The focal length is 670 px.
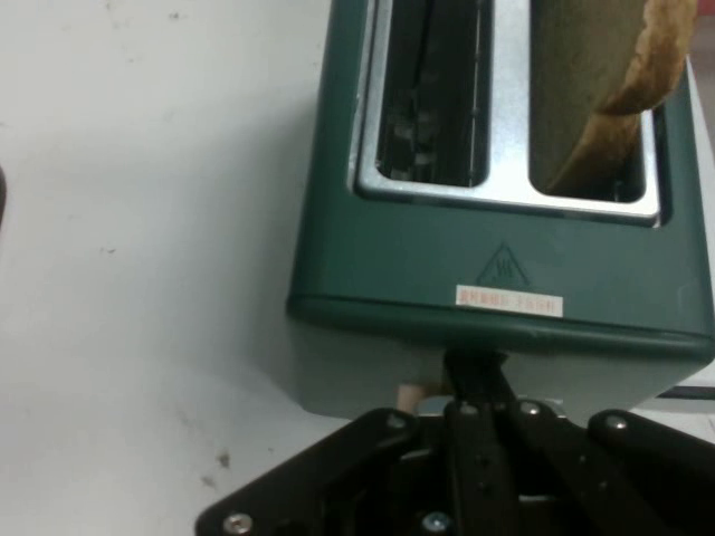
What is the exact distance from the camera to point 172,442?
1.112 ft

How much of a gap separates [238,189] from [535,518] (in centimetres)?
31.6

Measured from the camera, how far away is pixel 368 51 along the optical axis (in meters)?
0.233

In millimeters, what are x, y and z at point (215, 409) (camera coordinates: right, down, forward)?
(-73, 73, 346)

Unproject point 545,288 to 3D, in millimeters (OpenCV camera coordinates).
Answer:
(56, 6, 202)

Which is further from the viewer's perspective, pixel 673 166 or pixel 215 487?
pixel 215 487

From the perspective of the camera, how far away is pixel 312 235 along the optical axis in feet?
0.684

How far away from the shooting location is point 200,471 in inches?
13.14

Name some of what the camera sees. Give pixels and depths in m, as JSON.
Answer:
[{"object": "toaster", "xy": [492, 280], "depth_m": 0.202}, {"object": "bread", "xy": [642, 84], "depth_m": 0.194}]

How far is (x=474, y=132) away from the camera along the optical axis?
0.233 meters

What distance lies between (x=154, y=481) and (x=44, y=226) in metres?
0.159

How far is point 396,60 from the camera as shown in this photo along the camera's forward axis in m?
0.242

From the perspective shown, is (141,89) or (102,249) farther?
(141,89)

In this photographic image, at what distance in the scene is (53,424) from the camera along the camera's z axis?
1.119ft

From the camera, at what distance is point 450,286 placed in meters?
0.201

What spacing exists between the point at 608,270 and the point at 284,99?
27.1 centimetres

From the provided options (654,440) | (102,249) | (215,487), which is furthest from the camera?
(102,249)

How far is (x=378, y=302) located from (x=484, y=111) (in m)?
0.079
